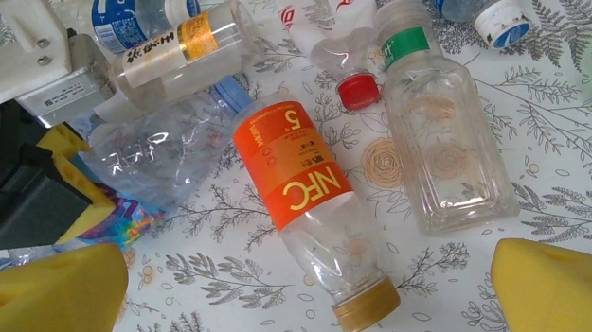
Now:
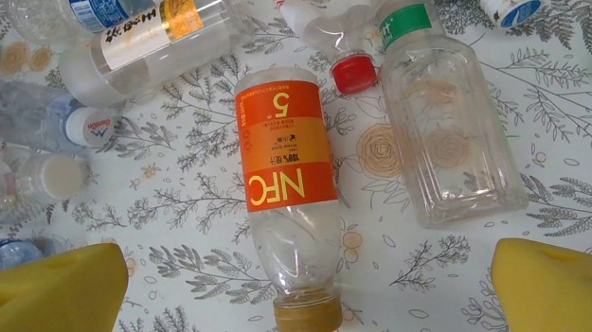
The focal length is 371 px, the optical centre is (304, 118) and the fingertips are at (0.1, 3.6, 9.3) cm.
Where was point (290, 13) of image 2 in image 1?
[298, 35]
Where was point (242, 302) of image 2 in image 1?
[255, 307]
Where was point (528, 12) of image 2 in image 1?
[518, 34]
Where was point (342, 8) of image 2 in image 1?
[347, 30]
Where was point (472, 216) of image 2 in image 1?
[469, 223]
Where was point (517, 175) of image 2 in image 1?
[510, 185]
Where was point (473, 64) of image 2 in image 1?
[468, 83]
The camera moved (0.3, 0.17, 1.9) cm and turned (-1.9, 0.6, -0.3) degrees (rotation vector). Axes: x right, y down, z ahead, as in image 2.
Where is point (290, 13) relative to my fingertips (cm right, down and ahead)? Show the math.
In image 1: (298, 35)
Lens distortion: small
With the camera's turn undone = (298, 35) rotated by (1.9, -0.6, 0.3) degrees = (295, 22)
Parallax in y = 22 − 13 = 9 px, too small to triangulate
Estimated depth ≈ 28.5 cm
Right of the camera = (x − centre x) × depth / focal length = (290 − 304) × 28.5 / 371 = -1.1 cm
Down from the camera = (y − centre y) × depth / focal length = (13 − 118) × 28.5 / 371 = -8.1 cm
From the fingertips = (right, down, depth) − fingertips = (-1.1, -8.1, 28.5) − (0.1, 3.6, 9.3) = (-1.2, -11.7, 19.2) cm
If I closed now, would that point be between the fingertips? no
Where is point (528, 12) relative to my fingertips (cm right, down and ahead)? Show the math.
In image 1: (518, 34)
Lens distortion: small
With the camera's turn undone = (518, 34) rotated by (1.9, -0.6, 0.3) degrees = (515, 23)
Parallax in x = 515 − 528 = -13 px
Pixels from centre = 515 − 304 = 211 px
Depth = (focal length × move right − pixels from centre × move ahead) / parallax = (371 × 0.3 − 211 × 1.9) / (-13) = (111.3 − 400.9) / (-13) = -289.6 / (-13) = 22.3 cm
Right of the camera ≈ 13.6 cm
Down from the camera ≈ -6.5 cm
From the fingertips = (right, down, depth) − fingertips = (13.6, -6.5, 22.3) − (0.1, 3.6, 9.3) = (13.5, -10.1, 13.0) cm
If I closed now, would that point be between the fingertips? no
